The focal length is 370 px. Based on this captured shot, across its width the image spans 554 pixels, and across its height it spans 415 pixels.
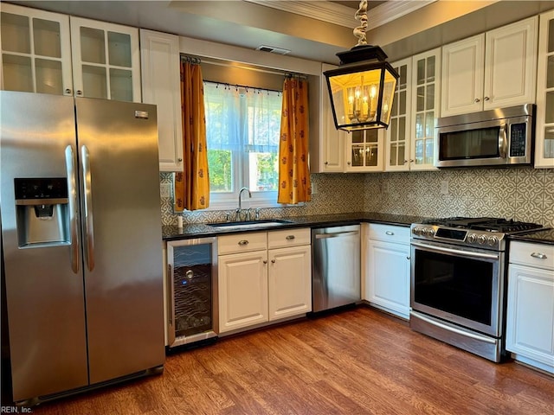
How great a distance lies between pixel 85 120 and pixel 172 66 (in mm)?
974

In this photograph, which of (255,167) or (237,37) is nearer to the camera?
(237,37)

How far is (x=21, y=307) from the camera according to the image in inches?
81.6

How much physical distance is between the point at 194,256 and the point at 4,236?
121 cm

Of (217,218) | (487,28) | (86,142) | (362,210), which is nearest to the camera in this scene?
(86,142)

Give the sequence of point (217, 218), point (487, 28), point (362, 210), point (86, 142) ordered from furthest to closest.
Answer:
point (362, 210)
point (217, 218)
point (487, 28)
point (86, 142)

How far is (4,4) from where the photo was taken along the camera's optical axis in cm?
233

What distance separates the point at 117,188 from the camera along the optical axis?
2.28 meters

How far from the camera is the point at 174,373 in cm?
252

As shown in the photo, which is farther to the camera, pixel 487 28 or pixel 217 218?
pixel 217 218

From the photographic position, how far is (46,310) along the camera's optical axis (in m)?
2.13

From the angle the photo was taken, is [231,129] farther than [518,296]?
Yes

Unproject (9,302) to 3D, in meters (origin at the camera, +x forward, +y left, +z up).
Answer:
(2.05, 1.49, -0.53)

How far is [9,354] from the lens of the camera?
84.4 inches

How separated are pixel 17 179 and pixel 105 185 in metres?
0.44

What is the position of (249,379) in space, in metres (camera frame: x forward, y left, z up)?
(2.43, 0.18, -1.14)

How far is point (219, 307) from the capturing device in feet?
9.62

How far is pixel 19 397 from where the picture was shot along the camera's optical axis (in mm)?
2100

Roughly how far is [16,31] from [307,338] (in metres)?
3.07

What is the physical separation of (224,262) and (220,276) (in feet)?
0.37

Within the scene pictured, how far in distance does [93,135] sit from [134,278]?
93cm

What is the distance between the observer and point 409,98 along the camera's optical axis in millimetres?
3498

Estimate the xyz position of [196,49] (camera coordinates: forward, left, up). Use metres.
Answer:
(3.03, 0.67, 1.30)
